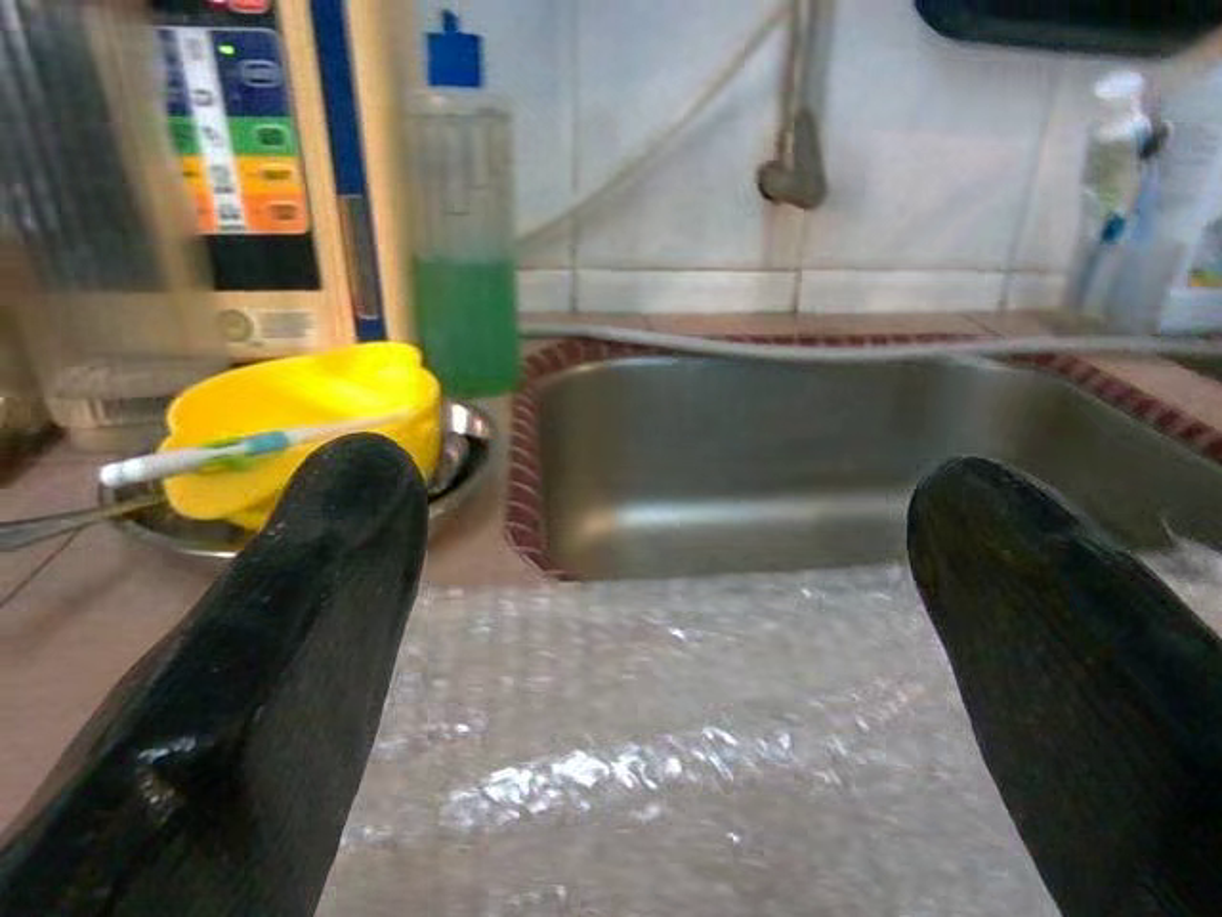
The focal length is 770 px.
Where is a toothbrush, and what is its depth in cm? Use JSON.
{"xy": [218, 457], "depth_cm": 25.0}
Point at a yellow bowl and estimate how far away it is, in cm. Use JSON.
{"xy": [363, 381], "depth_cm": 37.6}
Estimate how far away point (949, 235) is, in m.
0.662
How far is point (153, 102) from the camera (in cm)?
38.4
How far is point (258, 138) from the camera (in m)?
0.408
